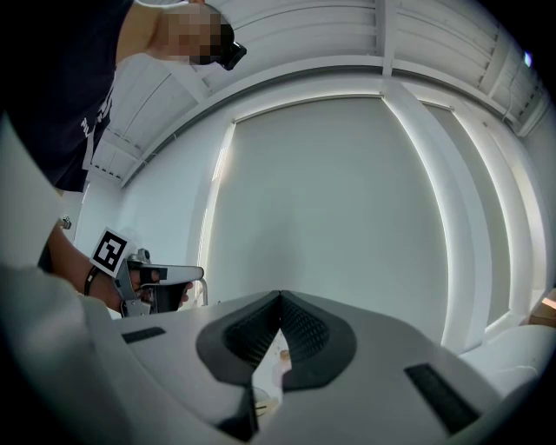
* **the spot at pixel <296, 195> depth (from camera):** 0.804 metres
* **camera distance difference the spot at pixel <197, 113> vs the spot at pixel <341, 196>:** 0.470 metres
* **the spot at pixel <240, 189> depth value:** 0.958 metres
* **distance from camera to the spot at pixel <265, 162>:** 0.952 metres
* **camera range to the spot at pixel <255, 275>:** 0.748 metres
